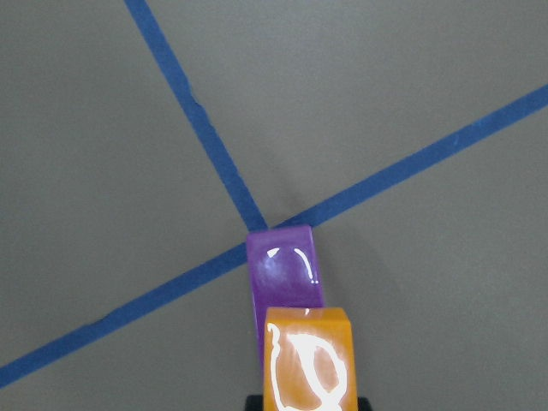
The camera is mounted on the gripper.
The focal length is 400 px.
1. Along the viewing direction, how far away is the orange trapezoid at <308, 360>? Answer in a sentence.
The orange trapezoid at <308, 360> is at a depth of 5.5 inches.
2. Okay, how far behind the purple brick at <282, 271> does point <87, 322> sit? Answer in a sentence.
Depth-wise, point <87, 322> exceeds the purple brick at <282, 271> by 1.2 inches.
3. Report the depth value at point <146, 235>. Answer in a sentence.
The estimated depth of point <146, 235> from the camera is 8.1 inches.
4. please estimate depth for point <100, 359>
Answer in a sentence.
The camera's distance to point <100, 359> comes out to 8.1 inches.
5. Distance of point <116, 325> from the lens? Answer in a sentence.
The scene depth at point <116, 325> is 8.1 inches.
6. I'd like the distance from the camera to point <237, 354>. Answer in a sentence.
The camera is separated from point <237, 354> by 8.0 inches.
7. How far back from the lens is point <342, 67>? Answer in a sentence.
The camera is separated from point <342, 67> by 7.9 inches.
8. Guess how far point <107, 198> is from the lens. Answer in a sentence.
Point <107, 198> lies at roughly 8.1 inches from the camera.
